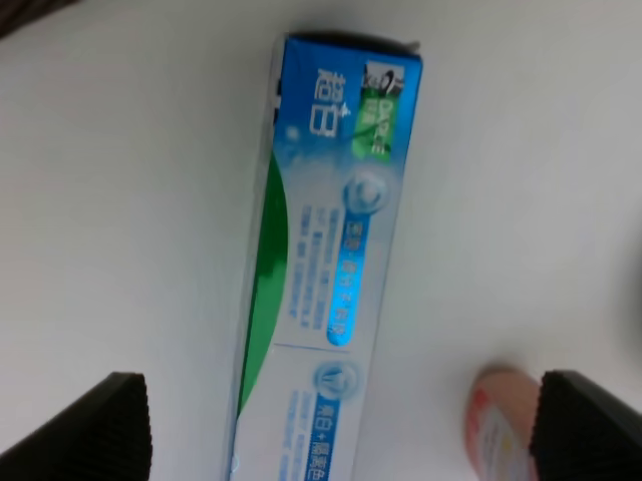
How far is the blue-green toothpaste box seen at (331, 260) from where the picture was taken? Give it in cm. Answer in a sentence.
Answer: Its depth is about 21.1 centimetres.
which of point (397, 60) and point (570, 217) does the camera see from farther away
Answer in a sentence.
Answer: Point (570, 217) is further.
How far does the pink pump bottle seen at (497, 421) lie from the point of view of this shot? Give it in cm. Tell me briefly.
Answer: 24.9 centimetres or so.
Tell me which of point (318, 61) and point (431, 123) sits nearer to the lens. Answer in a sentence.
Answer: That's point (318, 61).
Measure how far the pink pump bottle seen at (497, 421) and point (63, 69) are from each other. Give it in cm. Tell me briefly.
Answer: ~21.5 centimetres
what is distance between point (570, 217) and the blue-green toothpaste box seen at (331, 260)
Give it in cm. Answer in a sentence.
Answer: My estimate is 11.8 centimetres.
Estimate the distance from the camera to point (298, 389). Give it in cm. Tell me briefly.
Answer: Approximately 22.0 centimetres.
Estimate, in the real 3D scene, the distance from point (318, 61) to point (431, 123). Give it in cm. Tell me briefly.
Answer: Somewhere around 6.8 centimetres.
